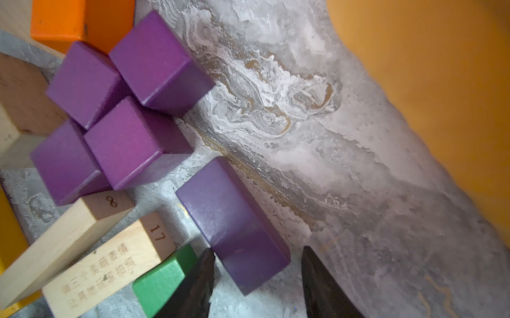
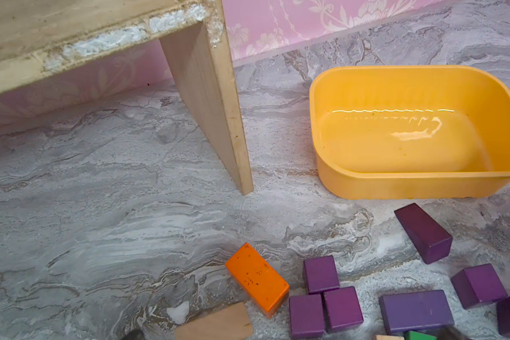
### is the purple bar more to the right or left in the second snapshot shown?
right

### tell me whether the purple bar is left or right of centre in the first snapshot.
left

